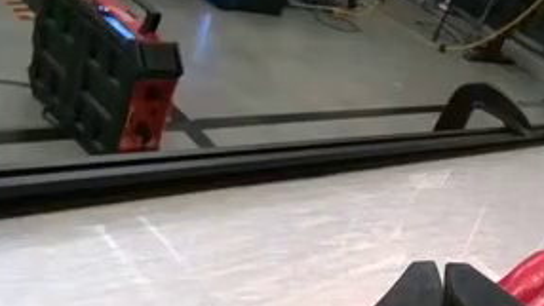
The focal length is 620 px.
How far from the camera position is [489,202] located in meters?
0.518

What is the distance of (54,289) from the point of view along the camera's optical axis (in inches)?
11.62

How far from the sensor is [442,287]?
9.0 centimetres

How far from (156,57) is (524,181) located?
1.332 m

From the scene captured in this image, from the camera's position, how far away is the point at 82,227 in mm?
338

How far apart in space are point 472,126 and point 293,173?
337 mm

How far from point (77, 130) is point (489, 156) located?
1.565m

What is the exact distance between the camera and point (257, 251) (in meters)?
0.361

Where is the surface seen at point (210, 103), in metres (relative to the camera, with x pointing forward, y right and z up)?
(2.531, -0.232, 0.192)

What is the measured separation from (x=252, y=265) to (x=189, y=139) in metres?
1.912

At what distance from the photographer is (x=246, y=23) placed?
3541mm

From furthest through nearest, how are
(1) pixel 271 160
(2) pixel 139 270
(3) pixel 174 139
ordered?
(3) pixel 174 139, (1) pixel 271 160, (2) pixel 139 270

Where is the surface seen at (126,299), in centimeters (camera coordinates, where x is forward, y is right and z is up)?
(30.1, -6.7, -6.9)

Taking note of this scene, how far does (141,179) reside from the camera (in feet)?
1.222

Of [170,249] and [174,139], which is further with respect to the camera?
[174,139]

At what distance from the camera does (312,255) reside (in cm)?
37.3

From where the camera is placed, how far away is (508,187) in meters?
0.563

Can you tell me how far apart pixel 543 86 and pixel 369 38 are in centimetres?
132.5

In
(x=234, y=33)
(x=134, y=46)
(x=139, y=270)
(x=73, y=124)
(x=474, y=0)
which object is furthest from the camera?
(x=474, y=0)

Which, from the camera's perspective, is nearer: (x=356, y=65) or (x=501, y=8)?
(x=356, y=65)

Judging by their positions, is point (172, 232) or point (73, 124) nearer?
point (172, 232)

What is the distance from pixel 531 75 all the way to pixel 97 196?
446.1 cm

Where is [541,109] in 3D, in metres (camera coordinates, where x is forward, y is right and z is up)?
(3.674, 1.686, 0.283)
